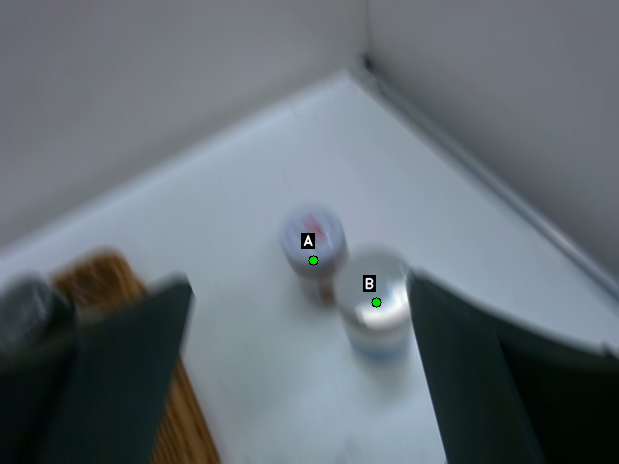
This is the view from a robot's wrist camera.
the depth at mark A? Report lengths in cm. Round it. 35 cm
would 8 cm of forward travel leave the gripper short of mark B No
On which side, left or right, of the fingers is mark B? Right
